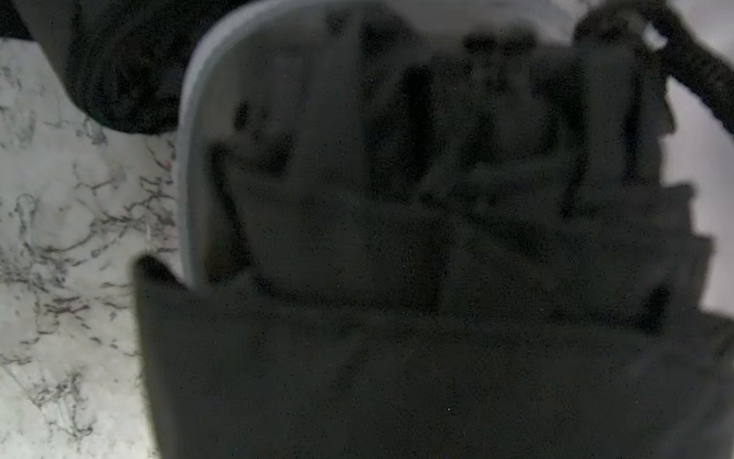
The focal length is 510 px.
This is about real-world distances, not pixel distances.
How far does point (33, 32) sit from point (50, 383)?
0.323 ft

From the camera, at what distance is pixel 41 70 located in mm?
156

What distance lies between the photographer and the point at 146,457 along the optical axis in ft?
0.519

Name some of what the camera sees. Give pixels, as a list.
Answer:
- black umbrella (440, 234)

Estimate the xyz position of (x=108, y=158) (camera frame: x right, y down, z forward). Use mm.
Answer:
(-68, -16, 153)

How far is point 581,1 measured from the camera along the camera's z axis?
0.384ft

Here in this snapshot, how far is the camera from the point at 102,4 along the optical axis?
0.348ft

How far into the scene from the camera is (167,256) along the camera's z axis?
0.493ft

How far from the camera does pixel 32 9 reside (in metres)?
0.115

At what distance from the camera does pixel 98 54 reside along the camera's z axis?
0.358ft

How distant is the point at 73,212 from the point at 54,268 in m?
0.017

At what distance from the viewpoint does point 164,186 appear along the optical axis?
5.86 inches

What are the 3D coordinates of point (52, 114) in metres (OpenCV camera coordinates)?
(-0.083, -0.027, 0.156)
